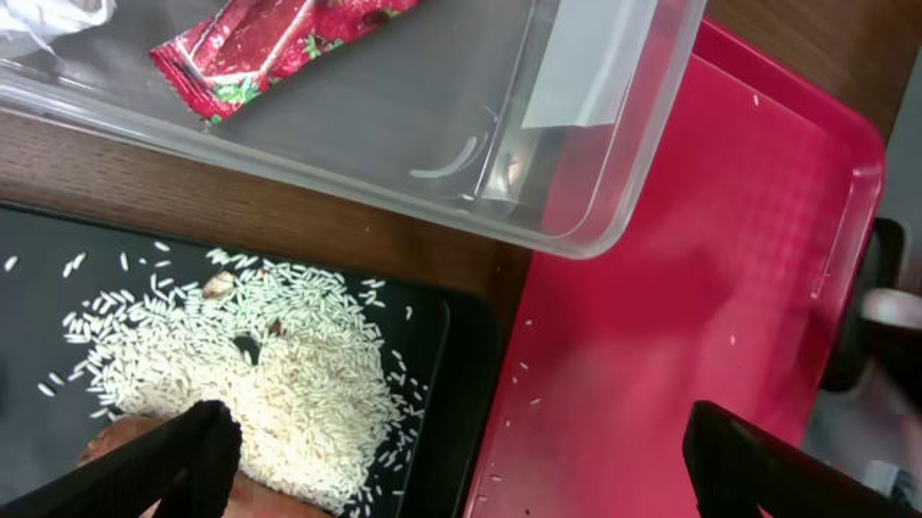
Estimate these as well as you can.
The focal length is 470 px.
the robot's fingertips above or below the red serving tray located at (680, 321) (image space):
below
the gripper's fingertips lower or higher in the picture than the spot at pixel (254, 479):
higher
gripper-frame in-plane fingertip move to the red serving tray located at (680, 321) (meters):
right 0.151 / down 0.107
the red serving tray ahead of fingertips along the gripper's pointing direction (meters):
0.200
